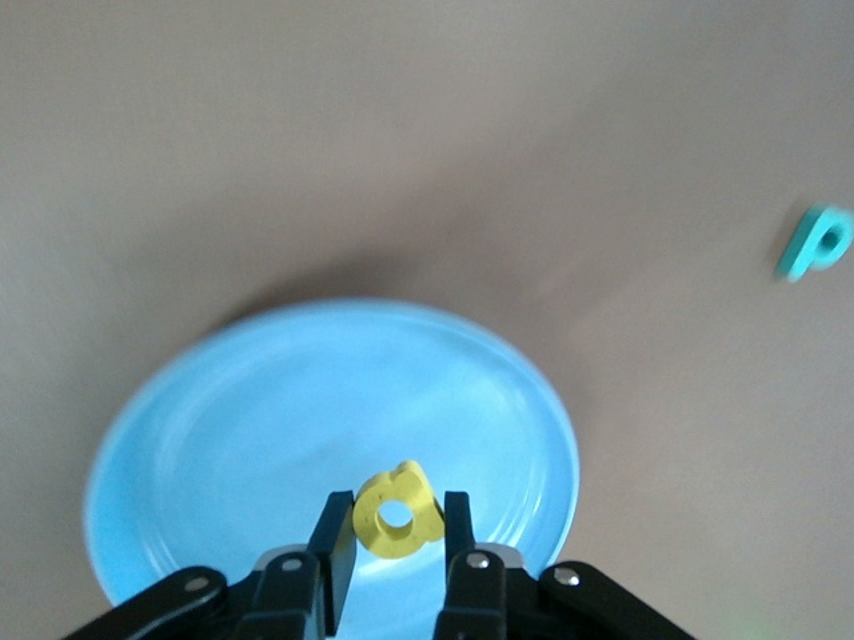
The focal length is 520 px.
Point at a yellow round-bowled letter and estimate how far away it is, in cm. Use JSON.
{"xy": [420, 531], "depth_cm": 14.8}
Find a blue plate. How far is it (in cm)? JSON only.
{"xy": [267, 427], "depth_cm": 21.0}
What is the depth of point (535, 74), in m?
0.183
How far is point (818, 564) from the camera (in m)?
0.334
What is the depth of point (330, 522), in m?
0.140
